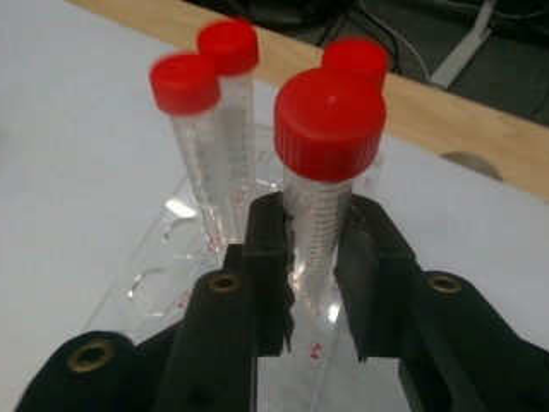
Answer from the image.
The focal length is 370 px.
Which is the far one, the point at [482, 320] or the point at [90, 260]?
the point at [90, 260]
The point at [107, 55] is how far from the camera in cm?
about 34.7 centimetres
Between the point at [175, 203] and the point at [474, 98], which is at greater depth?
the point at [474, 98]
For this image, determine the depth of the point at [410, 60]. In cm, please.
about 138.0 centimetres
